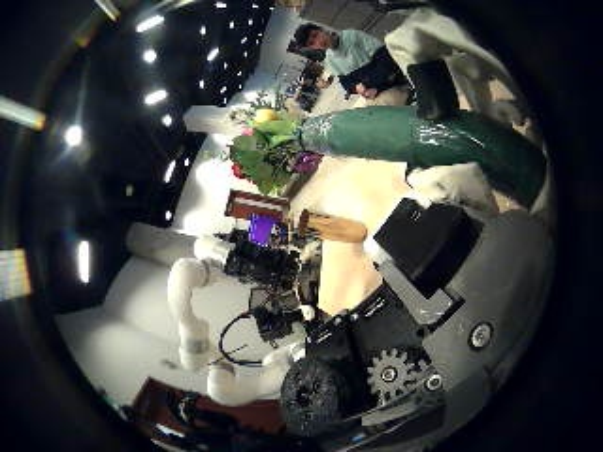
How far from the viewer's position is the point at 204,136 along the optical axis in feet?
11.851

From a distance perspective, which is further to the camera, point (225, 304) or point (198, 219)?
point (198, 219)

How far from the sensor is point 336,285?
0.693 m

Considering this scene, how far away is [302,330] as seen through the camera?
2.024m

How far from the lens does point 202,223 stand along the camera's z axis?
307.3 centimetres

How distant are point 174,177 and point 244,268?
410.1cm

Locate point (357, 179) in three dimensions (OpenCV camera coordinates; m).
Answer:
(0.311, -0.222, 0.691)

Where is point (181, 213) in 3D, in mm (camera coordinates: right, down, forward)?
(-2849, -219, 2927)

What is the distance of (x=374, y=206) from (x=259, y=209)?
3712 millimetres

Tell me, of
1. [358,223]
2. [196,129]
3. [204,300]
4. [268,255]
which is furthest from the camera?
[196,129]

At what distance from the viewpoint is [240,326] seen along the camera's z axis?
1628 mm

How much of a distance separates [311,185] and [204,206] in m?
2.661

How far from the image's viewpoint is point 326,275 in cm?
79.2

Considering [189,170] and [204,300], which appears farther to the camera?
[189,170]

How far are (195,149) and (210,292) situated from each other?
391.3 cm

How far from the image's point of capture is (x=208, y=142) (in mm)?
3541

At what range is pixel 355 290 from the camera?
562 mm

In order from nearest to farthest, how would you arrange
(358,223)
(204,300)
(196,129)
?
(358,223) < (204,300) < (196,129)

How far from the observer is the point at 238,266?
268mm

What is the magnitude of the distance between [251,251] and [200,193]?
3851mm

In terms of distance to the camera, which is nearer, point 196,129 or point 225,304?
point 225,304

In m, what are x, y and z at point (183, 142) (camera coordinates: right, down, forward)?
(-3.097, -2.201, 2.894)

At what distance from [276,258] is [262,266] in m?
0.034
